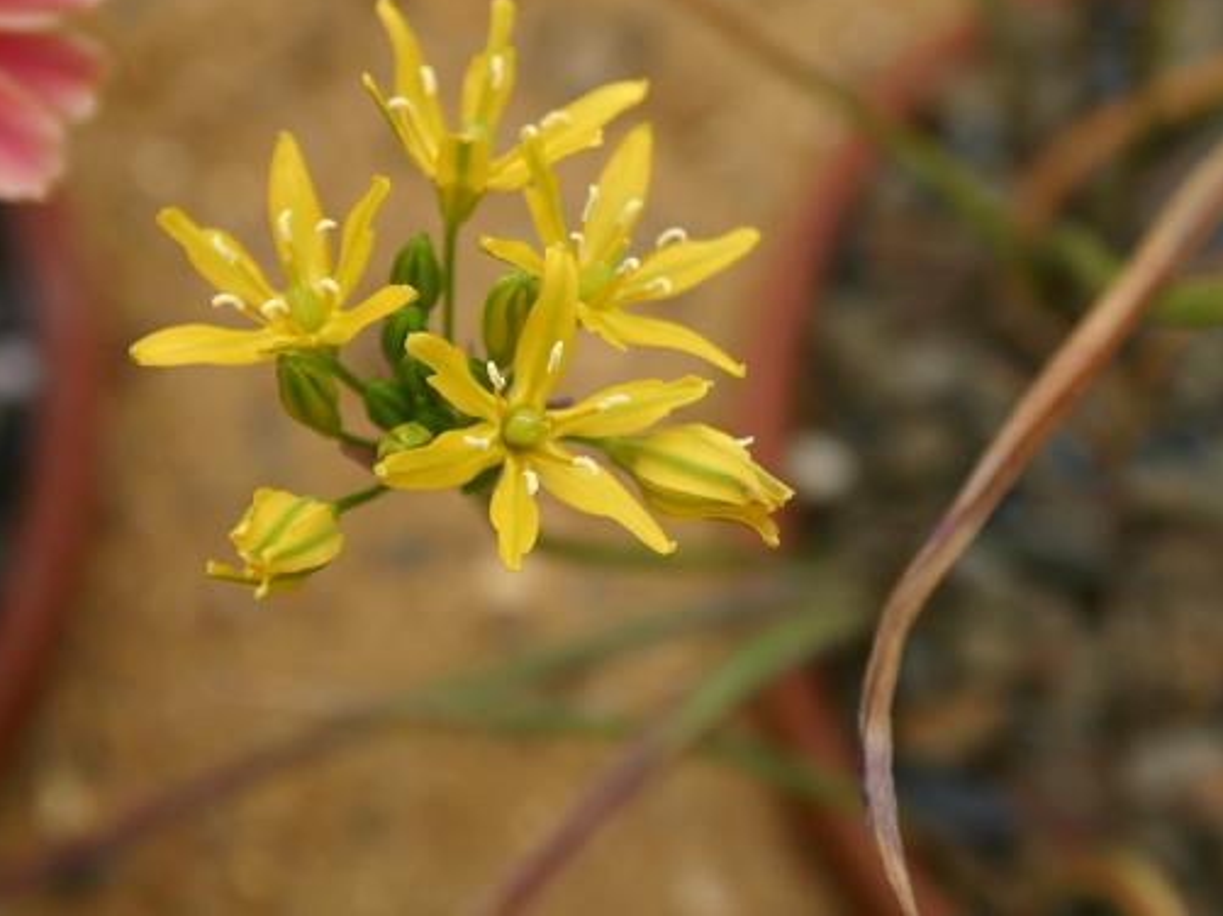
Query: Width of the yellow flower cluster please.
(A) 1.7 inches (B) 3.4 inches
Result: A
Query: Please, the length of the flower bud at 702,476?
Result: 0.5 inches
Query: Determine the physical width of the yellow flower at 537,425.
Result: 0.8 inches
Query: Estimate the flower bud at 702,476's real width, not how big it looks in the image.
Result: 0.2 inches
